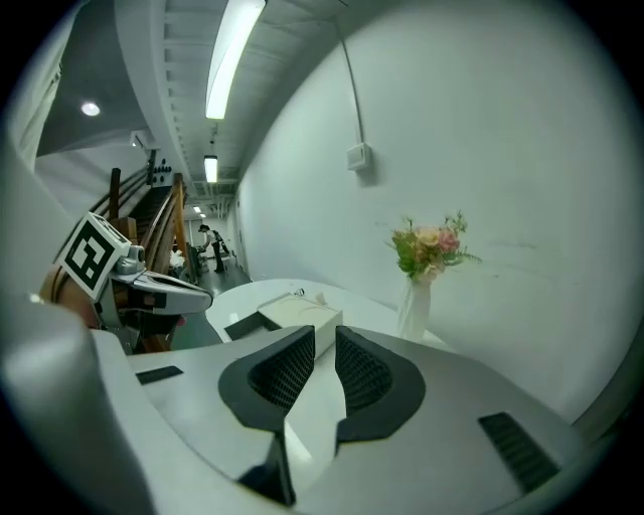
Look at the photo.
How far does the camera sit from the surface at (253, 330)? The camera is 44 centimetres from the surface at (253, 330).
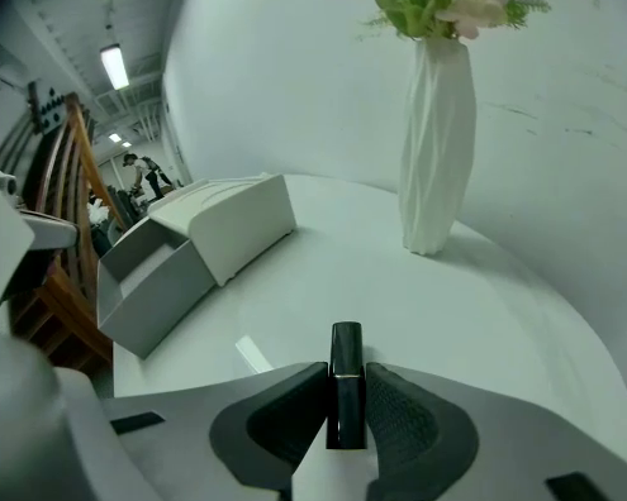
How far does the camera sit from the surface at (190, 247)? The camera is 18 centimetres from the surface at (190, 247).
